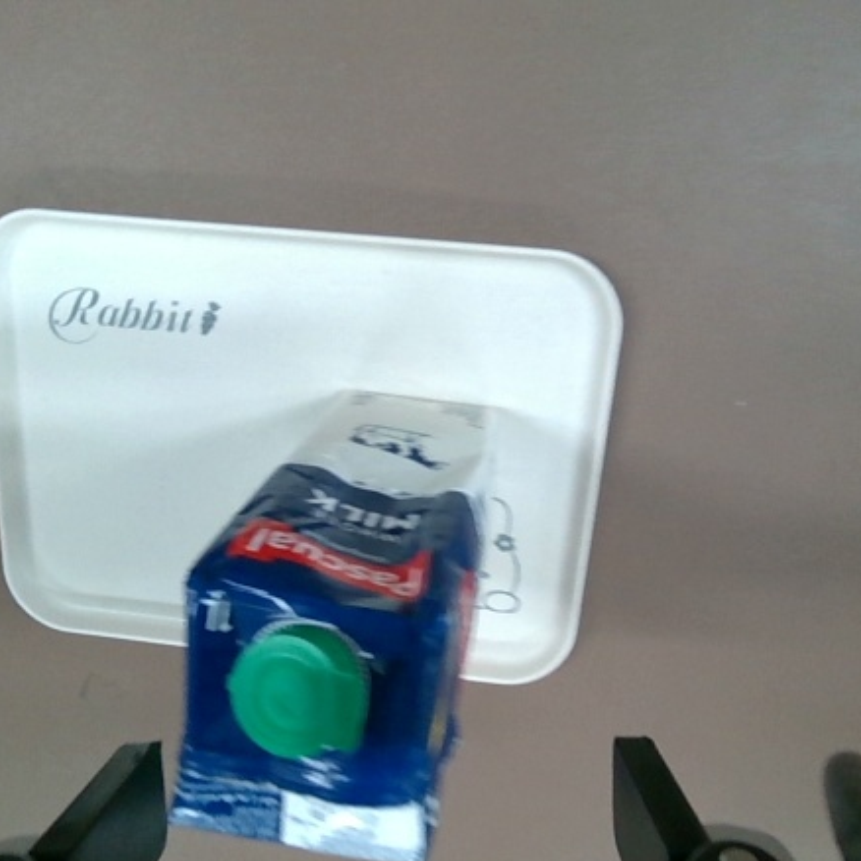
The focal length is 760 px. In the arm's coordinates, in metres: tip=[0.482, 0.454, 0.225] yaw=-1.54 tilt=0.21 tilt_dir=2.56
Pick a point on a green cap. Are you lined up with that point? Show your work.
Green cap: at (301, 679)
Going straight down, the gripper lands at: (405, 691)
Error right in the image ≈ -0.024 m
Error up in the image ≈ 0.007 m
Image right, in the arm's axes = (cos(yaw), sin(yaw)) = (cos(-1.54), sin(-1.54)) = (0.031, -1.000)
Image up, in the arm's axes = (-sin(yaw), cos(yaw)) = (1.000, 0.031)
Move = error right · image right + error up · image up = -0.024 · (0.031, -1.000) + 0.007 · (1.000, 0.031) = (0.006, 0.024) m
New position = tip + move = (0.482, 0.454) + (0.006, 0.024) = (0.488, 0.478) m
Length of the move = √(0.006² + 0.024²) = 0.025 m
Lined up (within 0.02 m)? 0.025 ≥ 0.02, so no
